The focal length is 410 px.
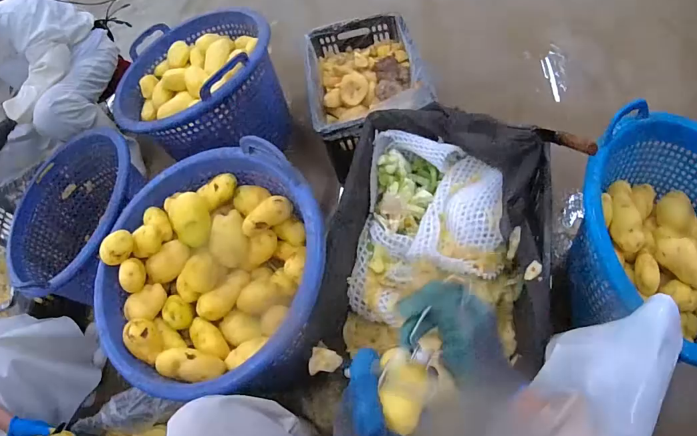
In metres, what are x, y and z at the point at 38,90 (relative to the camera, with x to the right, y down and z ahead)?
(-0.837, -0.391, 0.856)

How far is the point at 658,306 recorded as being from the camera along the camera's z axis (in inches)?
14.04

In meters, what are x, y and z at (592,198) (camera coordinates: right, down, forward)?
(0.382, -0.043, 0.565)

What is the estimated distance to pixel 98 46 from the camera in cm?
108.1

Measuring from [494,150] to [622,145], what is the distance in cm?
24.6

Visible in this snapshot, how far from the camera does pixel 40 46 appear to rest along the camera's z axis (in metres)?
0.847

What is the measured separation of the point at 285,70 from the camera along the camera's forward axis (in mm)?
1427

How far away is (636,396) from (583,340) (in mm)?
95

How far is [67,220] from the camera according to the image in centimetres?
101.2

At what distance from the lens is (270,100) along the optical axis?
3.346 ft

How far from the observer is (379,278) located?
728mm

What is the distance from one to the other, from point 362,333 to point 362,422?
0.416m

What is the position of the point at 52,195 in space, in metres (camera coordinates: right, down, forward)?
(-0.831, -0.095, 0.946)

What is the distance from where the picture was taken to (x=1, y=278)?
0.969 meters

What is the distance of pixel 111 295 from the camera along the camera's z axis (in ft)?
2.188
